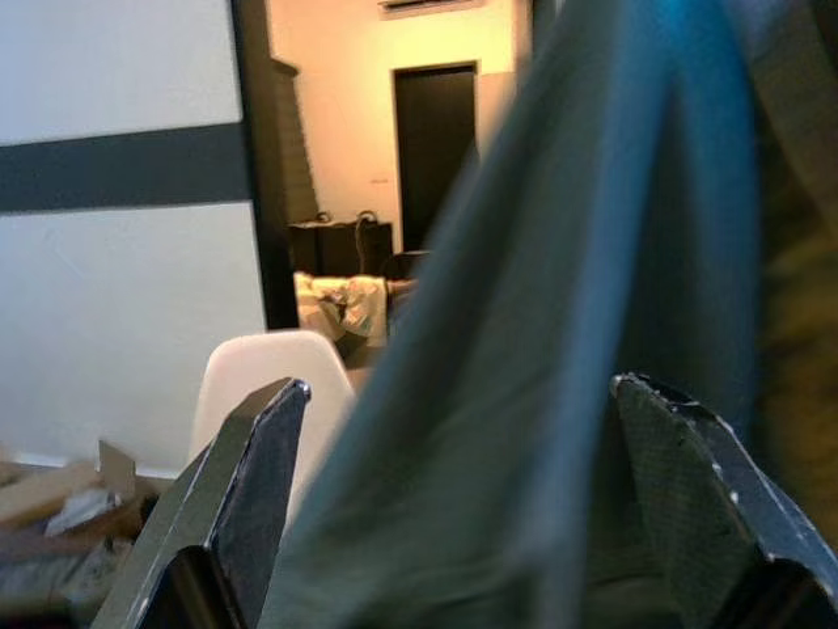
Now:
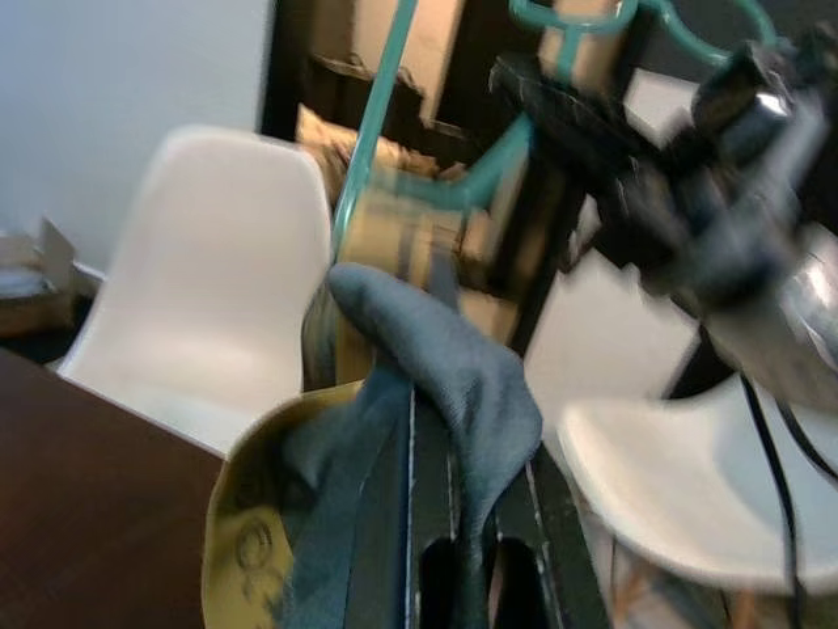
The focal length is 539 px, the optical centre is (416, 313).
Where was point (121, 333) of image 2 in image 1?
hidden
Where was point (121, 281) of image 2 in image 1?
hidden
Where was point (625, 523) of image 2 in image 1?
hidden
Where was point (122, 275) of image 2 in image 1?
hidden
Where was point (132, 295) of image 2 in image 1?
hidden
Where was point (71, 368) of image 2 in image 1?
hidden
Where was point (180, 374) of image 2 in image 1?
hidden
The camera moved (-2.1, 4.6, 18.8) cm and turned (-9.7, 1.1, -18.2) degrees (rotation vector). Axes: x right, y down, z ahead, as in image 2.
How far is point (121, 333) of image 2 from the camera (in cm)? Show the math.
Same point in image 1: hidden, so can't triangulate
Depth ≈ 82.3 cm
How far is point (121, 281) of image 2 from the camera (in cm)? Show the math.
Same point in image 1: hidden, so can't triangulate
Depth ≈ 82.7 cm
